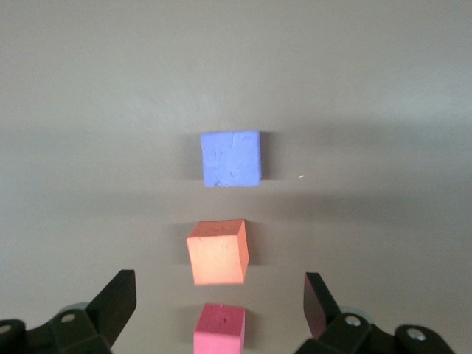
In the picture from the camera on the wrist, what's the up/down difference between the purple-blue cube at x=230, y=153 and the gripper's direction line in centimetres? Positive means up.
7.8
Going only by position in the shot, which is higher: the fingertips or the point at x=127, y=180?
the point at x=127, y=180
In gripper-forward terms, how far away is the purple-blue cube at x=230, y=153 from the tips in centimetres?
15.1
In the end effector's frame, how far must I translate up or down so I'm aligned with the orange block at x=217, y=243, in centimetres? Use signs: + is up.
-2.8
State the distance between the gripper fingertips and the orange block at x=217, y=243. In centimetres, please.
17.4
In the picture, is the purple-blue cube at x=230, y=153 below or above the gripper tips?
above
